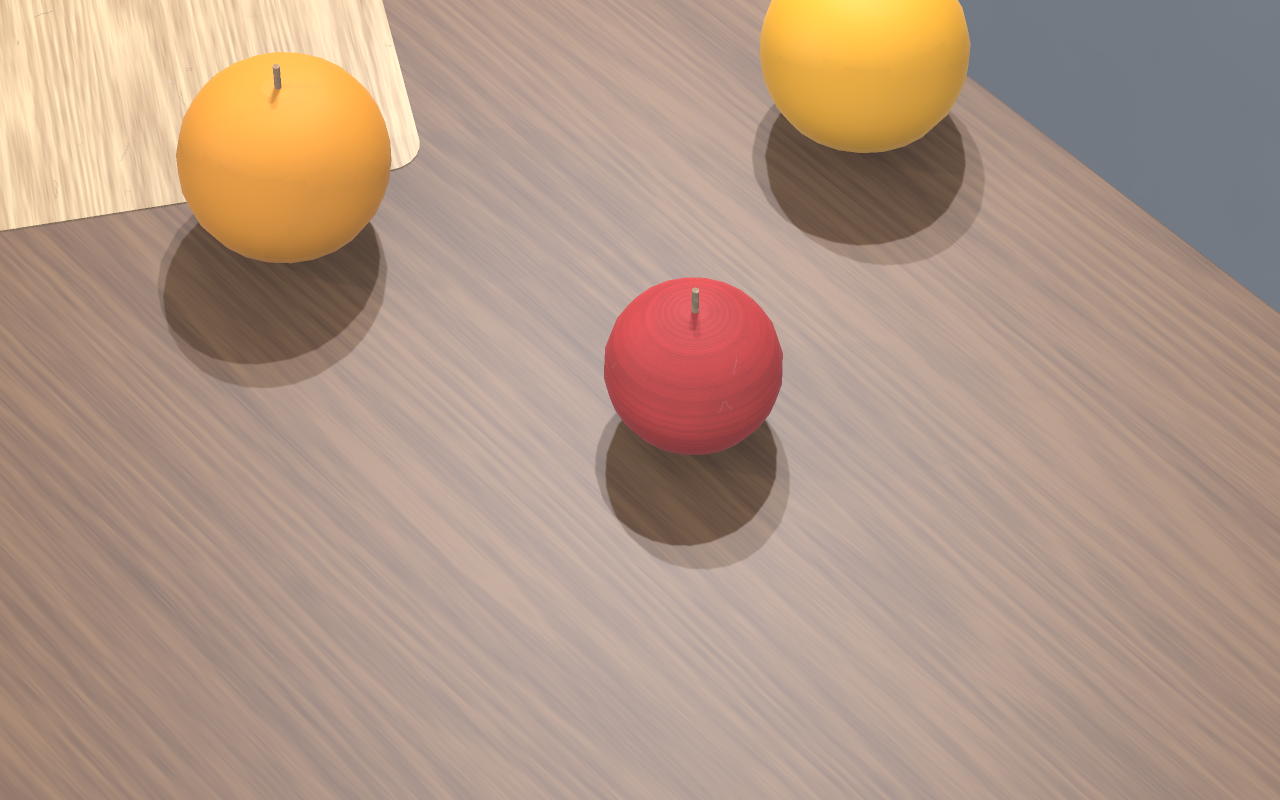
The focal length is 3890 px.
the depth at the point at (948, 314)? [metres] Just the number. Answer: 1.40
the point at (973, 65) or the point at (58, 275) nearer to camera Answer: point at (58, 275)
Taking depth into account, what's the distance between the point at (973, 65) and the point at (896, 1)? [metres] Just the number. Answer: 0.66
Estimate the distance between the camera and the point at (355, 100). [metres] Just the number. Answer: 1.38
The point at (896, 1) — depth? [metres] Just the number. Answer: 1.40
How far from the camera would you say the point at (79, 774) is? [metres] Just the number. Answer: 1.26
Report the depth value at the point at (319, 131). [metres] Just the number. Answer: 1.36
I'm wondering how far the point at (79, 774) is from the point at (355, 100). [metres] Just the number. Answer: 0.27
